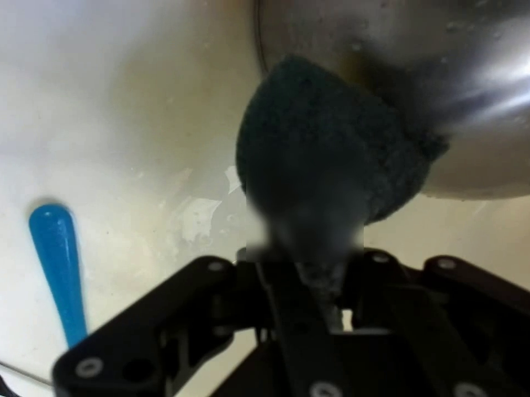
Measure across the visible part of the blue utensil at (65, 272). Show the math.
True size ≈ 2.0 cm
Edge pixels: (46, 279), (80, 268)
Size in pixels = √((80 − 46)² + (279 − 268)²) = 36 px
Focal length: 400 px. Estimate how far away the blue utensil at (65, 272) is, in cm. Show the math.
Distance from the camera = focal length × true size / size in pixels = 400 × 2.0 / 36 = 22.2 cm
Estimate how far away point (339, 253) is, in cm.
13.1
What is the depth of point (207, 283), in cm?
11.2
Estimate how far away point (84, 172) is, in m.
0.22
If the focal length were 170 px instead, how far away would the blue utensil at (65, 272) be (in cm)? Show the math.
Distance from the camera = focal length × true size / size in pixels = 170 × 2.0 / 36 = 9.4 cm
